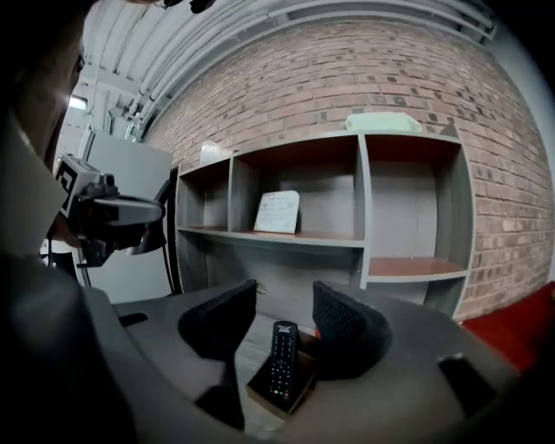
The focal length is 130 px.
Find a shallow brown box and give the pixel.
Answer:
(301, 391)

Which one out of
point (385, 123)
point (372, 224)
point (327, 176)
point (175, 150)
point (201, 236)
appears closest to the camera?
point (385, 123)

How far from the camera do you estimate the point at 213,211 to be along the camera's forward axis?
1.774 feet

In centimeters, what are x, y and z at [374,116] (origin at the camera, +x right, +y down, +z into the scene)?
(20.1, -22.2, 20.2)

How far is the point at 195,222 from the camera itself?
1.729 ft

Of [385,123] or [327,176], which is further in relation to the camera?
[327,176]

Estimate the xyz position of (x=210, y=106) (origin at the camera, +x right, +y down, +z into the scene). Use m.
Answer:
(-0.452, -0.723, 0.616)

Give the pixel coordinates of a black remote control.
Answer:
[283,360]

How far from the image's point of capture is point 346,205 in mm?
339

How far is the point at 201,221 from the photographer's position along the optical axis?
0.556 meters

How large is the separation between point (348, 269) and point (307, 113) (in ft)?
1.746

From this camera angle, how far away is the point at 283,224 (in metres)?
0.326

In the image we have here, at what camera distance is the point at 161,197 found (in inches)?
15.05

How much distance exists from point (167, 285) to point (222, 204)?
27.08 inches

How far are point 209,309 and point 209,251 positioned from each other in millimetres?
606

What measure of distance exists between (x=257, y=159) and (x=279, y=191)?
12.6cm

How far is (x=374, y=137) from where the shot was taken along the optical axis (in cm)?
20.1

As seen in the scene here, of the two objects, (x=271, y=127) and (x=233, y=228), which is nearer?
(x=233, y=228)

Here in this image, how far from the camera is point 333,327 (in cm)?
6.4
